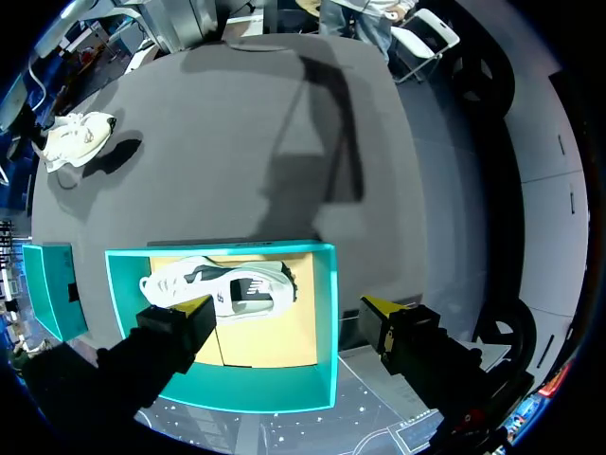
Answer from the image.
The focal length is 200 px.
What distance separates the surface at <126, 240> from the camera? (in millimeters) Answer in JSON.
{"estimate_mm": 352}
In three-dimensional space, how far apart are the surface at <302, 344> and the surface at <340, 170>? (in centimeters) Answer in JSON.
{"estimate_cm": 37.7}
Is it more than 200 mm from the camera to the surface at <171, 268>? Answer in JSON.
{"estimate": true}
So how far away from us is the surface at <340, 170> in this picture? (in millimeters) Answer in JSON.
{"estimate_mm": 397}
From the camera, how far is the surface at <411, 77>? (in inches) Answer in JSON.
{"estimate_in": 50.9}
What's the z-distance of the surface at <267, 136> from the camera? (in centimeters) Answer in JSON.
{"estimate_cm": 38.6}
